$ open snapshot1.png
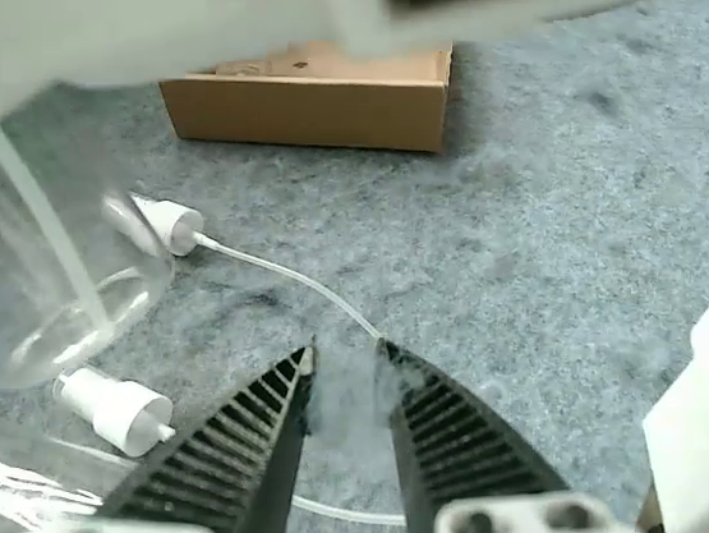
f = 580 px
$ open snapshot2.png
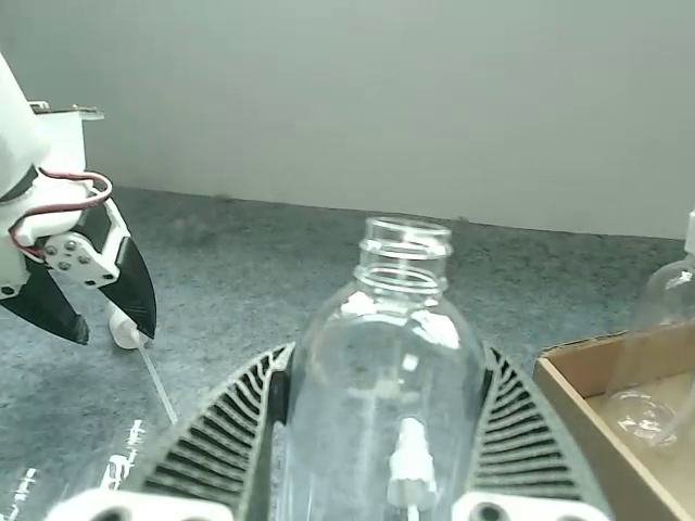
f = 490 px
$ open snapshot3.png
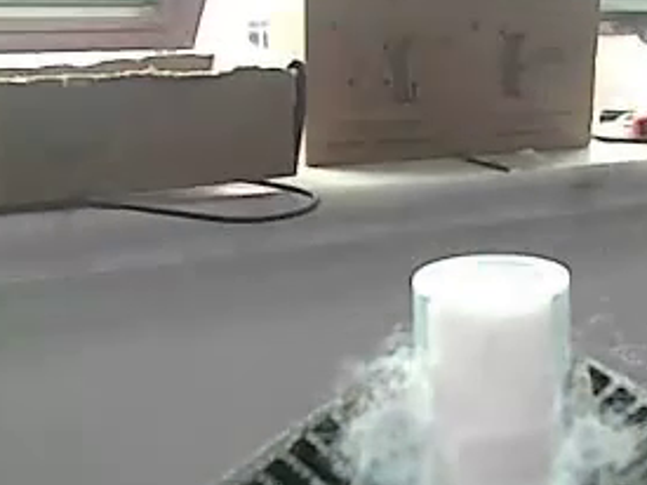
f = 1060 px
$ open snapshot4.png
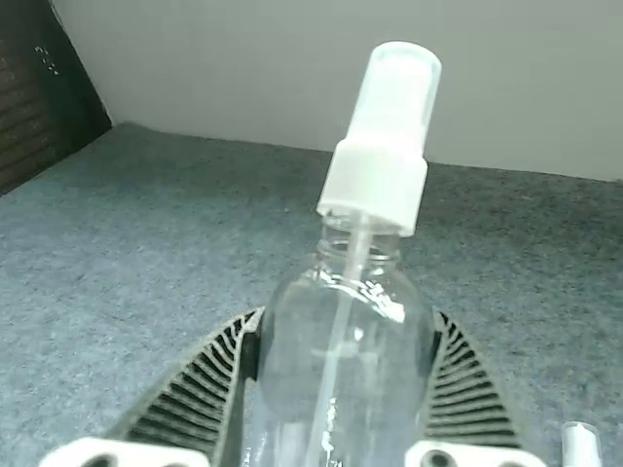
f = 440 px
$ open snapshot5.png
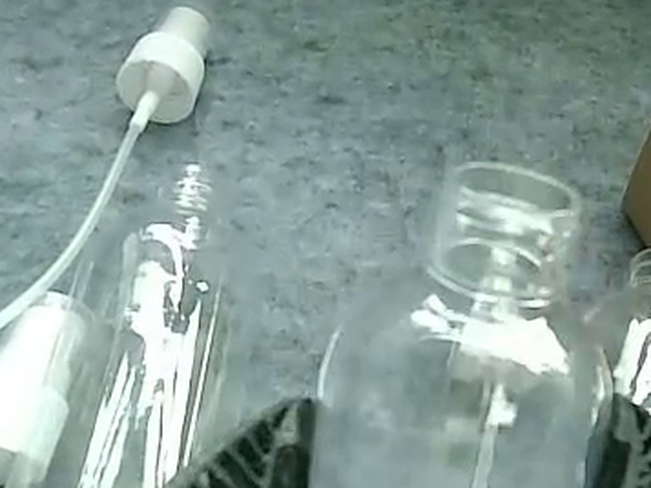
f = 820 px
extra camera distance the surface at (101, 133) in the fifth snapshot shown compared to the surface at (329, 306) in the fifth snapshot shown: 3.7 cm
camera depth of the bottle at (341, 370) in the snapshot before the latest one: 10.2 cm
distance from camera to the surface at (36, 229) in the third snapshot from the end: 46.2 cm
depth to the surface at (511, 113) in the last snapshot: 27.5 cm
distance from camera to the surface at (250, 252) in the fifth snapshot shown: 23.3 cm
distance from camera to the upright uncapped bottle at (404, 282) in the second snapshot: 13.2 cm
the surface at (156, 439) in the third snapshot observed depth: 51.6 cm
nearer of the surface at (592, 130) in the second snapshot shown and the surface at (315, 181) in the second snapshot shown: the surface at (592, 130) in the second snapshot shown
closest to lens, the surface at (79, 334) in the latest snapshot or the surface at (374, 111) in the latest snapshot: the surface at (79, 334) in the latest snapshot
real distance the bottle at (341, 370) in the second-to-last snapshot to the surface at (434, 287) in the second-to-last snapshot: 25.4 cm
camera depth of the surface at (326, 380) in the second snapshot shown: 13.0 cm
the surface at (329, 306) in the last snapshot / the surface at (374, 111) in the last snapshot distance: 8.0 cm
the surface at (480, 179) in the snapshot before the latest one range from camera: 43.9 cm
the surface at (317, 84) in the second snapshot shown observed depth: 43.9 cm
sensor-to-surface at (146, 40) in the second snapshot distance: 45.6 cm
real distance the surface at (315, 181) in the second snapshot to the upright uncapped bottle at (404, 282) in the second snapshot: 37.0 cm
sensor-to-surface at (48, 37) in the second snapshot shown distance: 47.7 cm
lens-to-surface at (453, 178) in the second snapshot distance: 45.4 cm
